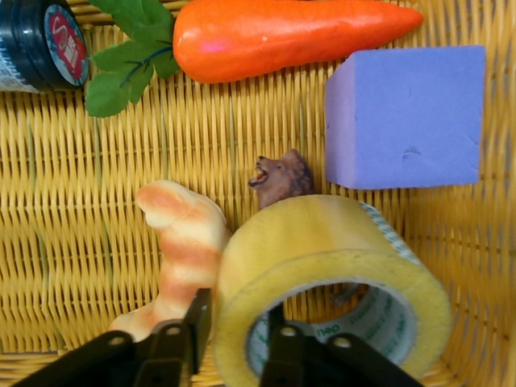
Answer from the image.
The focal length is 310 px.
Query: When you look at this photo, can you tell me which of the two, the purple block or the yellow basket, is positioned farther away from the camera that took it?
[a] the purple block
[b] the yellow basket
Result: b
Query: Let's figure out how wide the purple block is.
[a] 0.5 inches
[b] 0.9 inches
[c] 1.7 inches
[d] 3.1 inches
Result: d
